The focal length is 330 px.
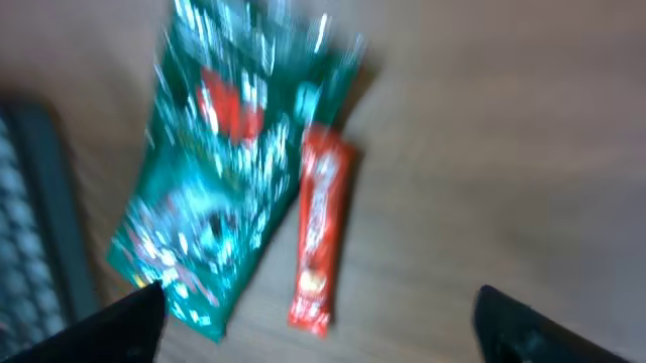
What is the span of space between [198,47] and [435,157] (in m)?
0.171

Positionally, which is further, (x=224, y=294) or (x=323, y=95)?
(x=224, y=294)

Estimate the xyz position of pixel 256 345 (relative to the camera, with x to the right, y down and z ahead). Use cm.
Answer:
(-5.7, 14.9, 29.5)

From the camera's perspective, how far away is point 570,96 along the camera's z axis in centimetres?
14.7

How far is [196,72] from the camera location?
8.95 inches

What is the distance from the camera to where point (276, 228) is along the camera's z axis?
0.245 metres

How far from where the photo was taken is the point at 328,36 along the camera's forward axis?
7.47 inches

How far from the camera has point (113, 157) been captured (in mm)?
320

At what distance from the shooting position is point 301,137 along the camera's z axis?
20.8 centimetres

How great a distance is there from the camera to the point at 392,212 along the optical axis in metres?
0.201

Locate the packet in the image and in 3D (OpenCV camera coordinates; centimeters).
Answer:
[211, 172], at (-8.1, -0.6, 24.5)

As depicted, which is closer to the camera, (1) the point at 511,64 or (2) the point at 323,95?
(1) the point at 511,64

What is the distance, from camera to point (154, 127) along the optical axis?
25.9 cm

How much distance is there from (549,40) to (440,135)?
0.204 ft

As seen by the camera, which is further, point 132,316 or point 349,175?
point 349,175

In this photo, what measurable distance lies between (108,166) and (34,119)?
10.9cm

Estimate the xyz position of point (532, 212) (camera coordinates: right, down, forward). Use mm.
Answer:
(109, 16, 166)

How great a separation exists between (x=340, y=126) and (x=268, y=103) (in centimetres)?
4.9
